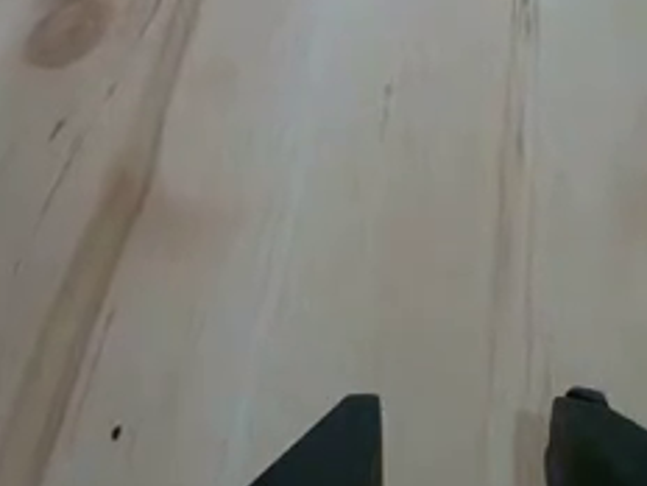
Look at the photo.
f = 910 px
> At what distance from the camera does the spot at pixel (135, 118) appear? Tell me briefly.
Maybe 21.3 cm.
> Which is closer to the camera if you compare the spot at pixel (157, 367) and the spot at pixel (207, 152)? Tell me briefly.
The spot at pixel (157, 367), by the look of it.
> Let me know whether the spot at pixel (531, 93) is farther from the camera than 14 cm.
yes
> distance from the spot at pixel (207, 152) to the spot at pixel (135, 118)? Tell me briefly.
I get 2.0 cm.
> Need the camera-distance difference: the spot at pixel (308, 23) minus the spot at pixel (589, 199). Tell me briefly.
Around 3.4 cm deeper.
> Q: distance between the spot at pixel (589, 199) and the spot at pixel (157, 367)? Tell me briefly.
Around 10.1 cm, point to point.
> How far from the camera would you say the spot at pixel (366, 266) is? Tell me briefly.
Looks like 18.9 cm.
